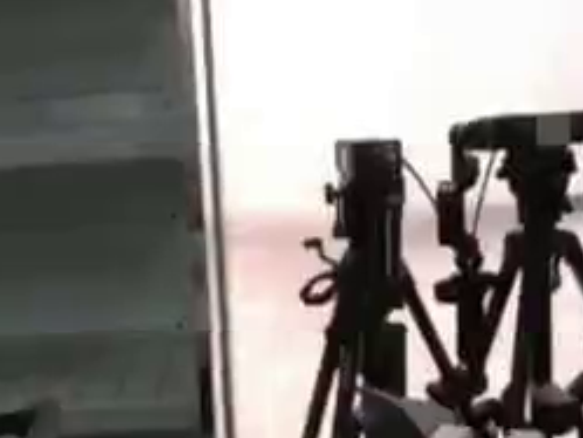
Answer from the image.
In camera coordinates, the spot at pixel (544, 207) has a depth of 121.8 cm.
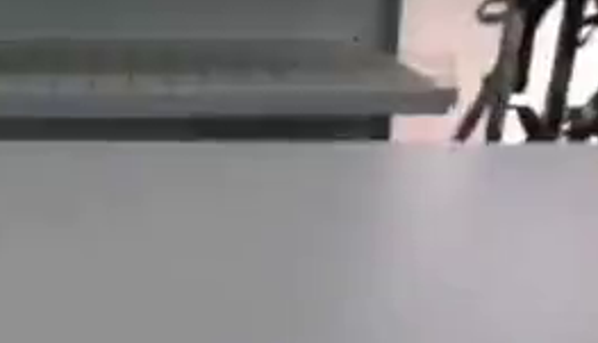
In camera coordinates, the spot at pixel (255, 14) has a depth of 144.7 cm.
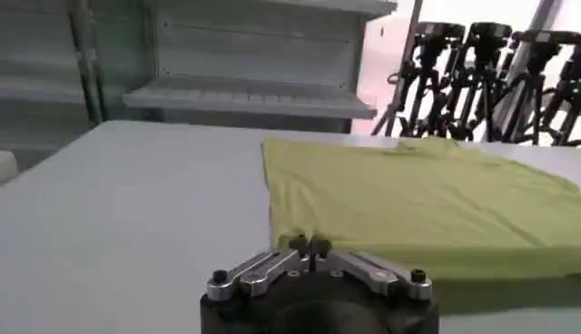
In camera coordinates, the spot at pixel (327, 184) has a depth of 43.0 cm.
